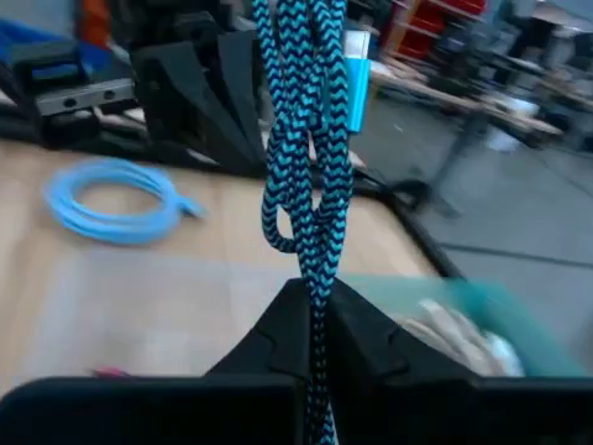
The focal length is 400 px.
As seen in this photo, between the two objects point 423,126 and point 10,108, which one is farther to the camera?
point 423,126

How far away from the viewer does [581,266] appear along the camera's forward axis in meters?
3.114

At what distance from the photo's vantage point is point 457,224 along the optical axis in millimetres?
2974

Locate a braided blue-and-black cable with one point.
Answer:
(304, 161)

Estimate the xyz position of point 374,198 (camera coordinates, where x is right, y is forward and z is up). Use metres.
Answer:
(0.132, 0.689, 0.041)

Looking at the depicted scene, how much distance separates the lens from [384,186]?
0.689m

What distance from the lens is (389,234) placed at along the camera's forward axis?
0.613m

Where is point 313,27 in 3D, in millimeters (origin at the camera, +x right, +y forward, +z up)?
(4, 90, 44)

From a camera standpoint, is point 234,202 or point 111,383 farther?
point 234,202

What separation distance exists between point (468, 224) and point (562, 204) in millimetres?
1838

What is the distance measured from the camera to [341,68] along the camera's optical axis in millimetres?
91

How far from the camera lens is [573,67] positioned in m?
4.801

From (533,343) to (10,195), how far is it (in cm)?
56.5

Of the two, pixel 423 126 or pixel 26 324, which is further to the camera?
pixel 423 126

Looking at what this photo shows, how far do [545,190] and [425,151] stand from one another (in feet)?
4.927

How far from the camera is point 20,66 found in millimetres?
176

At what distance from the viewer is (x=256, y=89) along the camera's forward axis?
22.2 cm

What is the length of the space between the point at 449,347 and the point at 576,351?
2324 mm
